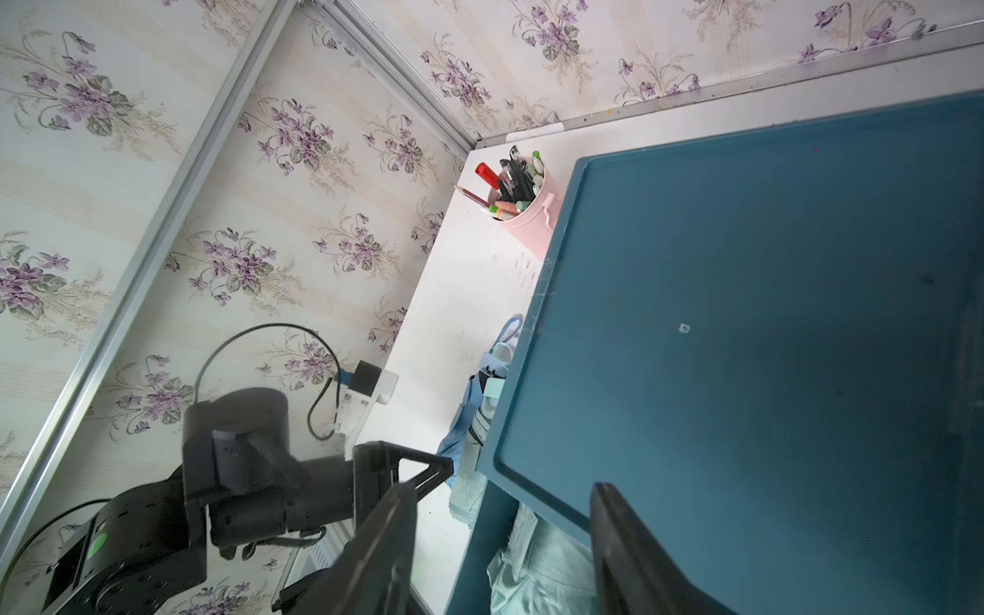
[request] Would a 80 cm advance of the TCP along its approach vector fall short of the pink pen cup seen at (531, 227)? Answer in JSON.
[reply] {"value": false}
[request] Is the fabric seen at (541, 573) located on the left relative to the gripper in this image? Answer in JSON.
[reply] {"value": false}
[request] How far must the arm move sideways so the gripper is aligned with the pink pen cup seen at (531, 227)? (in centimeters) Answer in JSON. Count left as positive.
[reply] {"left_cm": -4.6}
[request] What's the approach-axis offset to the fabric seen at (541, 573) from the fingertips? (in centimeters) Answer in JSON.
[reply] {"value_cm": 3.7}
